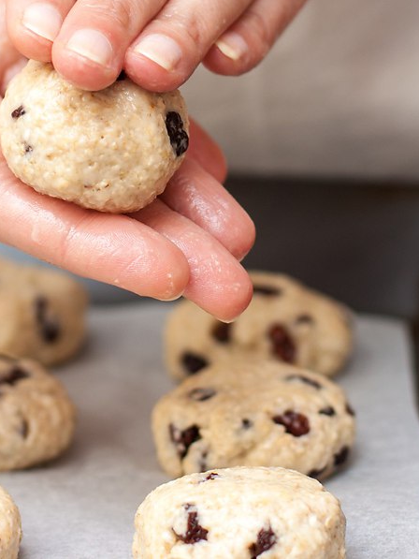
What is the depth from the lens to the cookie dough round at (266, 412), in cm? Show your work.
Edge pixels: (151, 417), (356, 420)
Physical size across the line of sight ≈ 4.7 cm
Apparent size = sqrt((356 - 151)^2 + (420 - 417)^2) = 205 px
Focal length ≈ 2710 px
Depth = focal length * physical size / apparent size = 2710 * 4.7 / 205 = 62.1 cm
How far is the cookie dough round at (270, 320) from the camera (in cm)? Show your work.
Edge pixels: (163, 330), (352, 325)
Physical size across the line of sight ≈ 4.8 cm
Apparent size = sqrt((352 - 163)^2 + (330 - 325)^2) = 189 px
Depth = focal length * physical size / apparent size = 2710 * 4.8 / 189 = 68.8 cm
